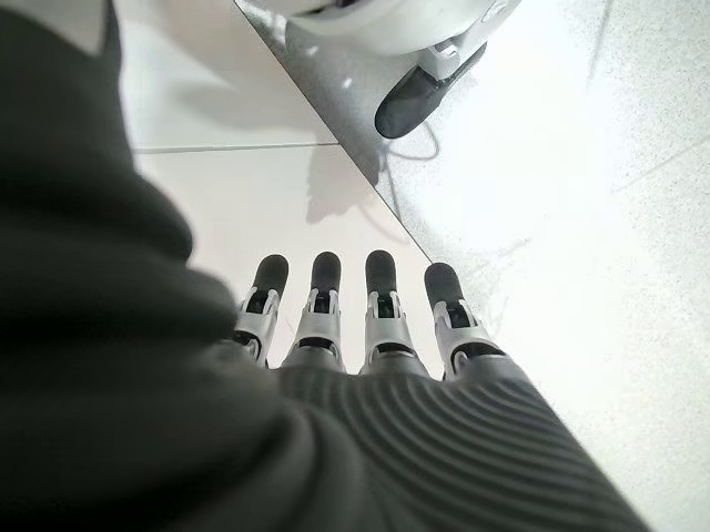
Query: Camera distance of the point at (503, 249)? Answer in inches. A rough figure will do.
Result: 20in
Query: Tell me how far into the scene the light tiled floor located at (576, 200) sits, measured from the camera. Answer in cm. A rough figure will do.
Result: 46cm
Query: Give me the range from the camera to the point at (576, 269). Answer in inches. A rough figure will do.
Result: 19in
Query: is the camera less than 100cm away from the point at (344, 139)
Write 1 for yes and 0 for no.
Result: 1
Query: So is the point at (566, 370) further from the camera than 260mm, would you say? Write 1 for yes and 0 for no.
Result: 1
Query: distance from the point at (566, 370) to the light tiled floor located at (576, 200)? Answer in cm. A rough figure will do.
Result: 27cm
